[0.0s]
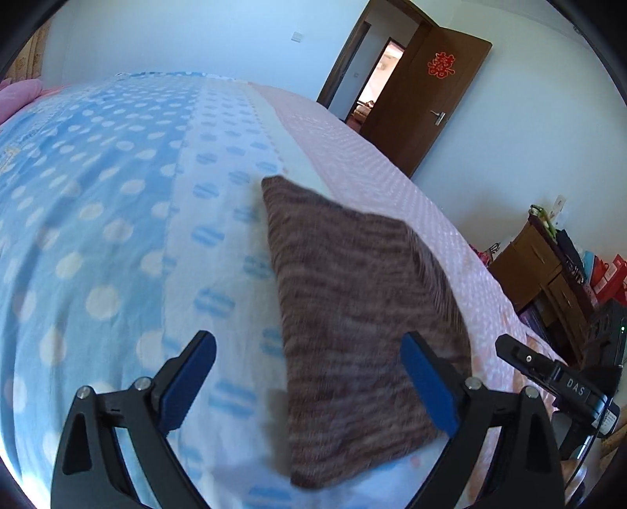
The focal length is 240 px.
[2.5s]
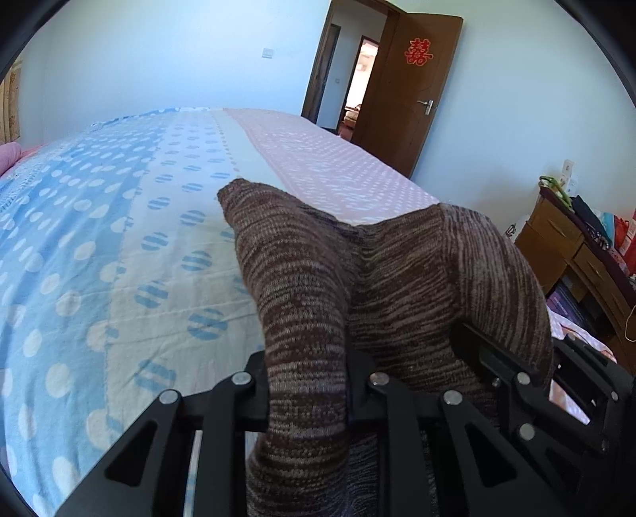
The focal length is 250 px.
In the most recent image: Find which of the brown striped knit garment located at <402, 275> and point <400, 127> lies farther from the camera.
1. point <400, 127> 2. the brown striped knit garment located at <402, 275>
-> 1
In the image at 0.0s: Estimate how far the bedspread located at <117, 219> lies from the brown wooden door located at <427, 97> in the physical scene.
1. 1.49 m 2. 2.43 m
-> 2
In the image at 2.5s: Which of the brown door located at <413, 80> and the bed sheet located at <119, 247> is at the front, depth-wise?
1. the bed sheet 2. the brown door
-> 1
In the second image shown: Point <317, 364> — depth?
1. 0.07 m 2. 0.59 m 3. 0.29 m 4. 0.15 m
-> 1
